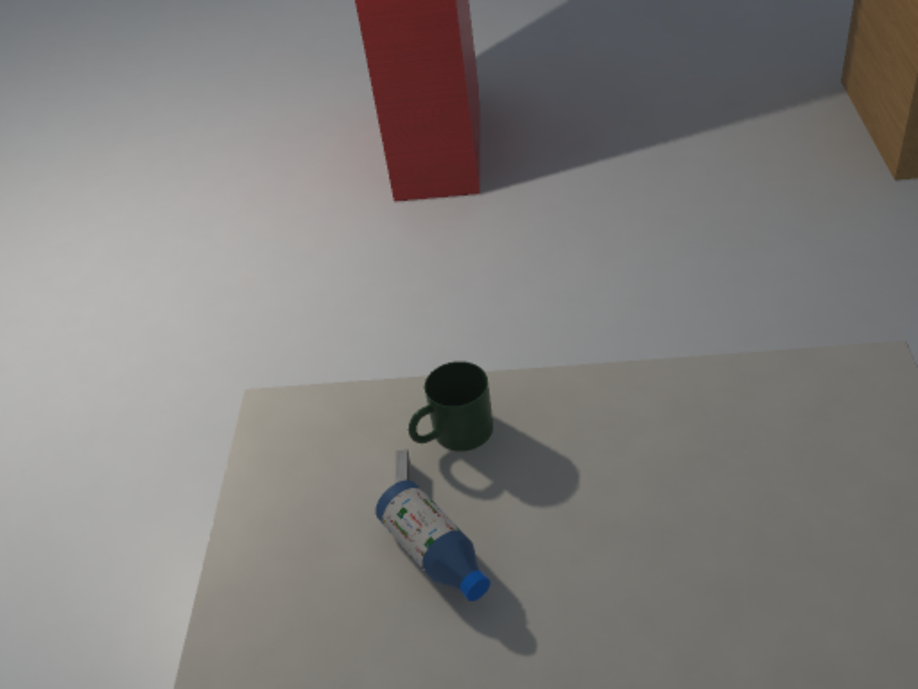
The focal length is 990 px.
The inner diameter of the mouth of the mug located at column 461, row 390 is 7 centimeters.
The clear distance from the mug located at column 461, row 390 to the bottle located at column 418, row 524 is 7 centimeters.
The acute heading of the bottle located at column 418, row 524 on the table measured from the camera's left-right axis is 53 degrees.
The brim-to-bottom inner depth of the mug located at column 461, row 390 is 7 centimeters.
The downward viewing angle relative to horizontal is 43 degrees.
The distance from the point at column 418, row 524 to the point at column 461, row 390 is 23 centimeters.
